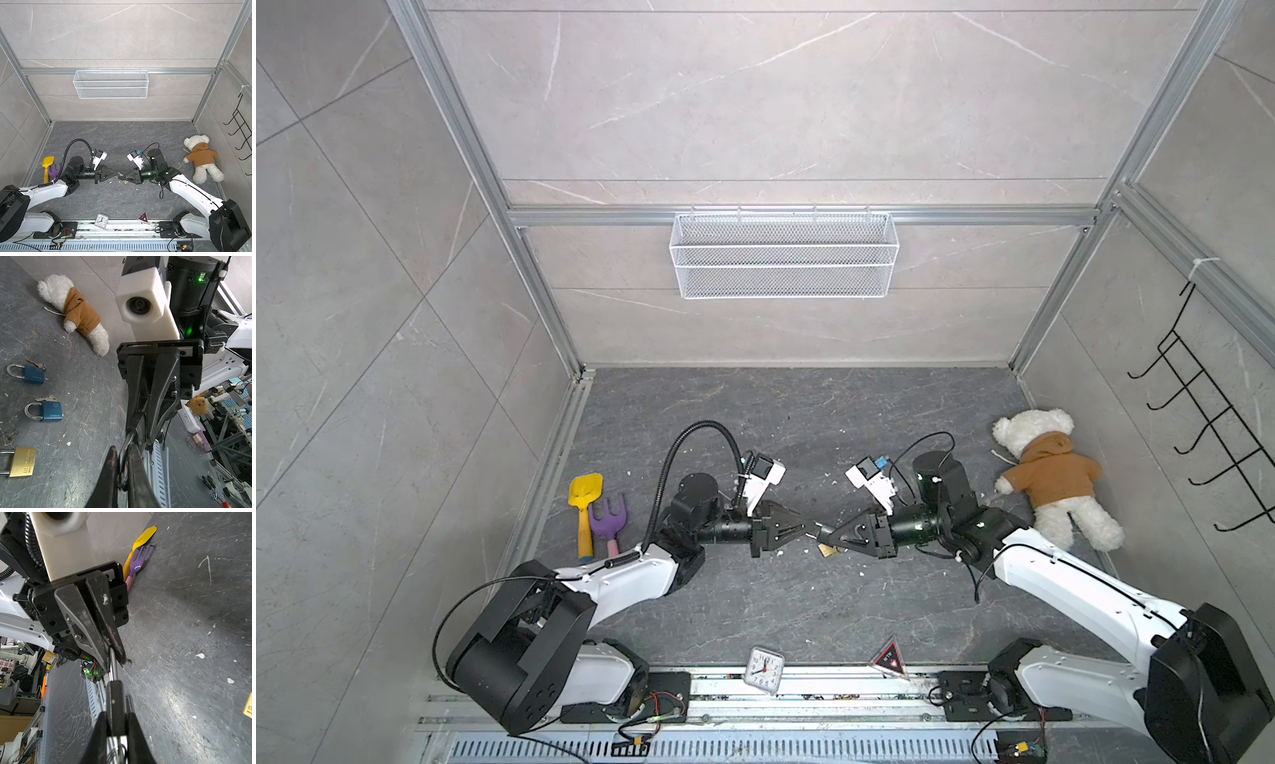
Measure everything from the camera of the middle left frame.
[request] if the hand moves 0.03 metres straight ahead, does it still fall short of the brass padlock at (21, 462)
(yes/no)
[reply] Yes
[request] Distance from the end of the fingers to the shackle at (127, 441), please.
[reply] Approx. 10 millimetres
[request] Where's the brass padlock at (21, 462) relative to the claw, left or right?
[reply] Left
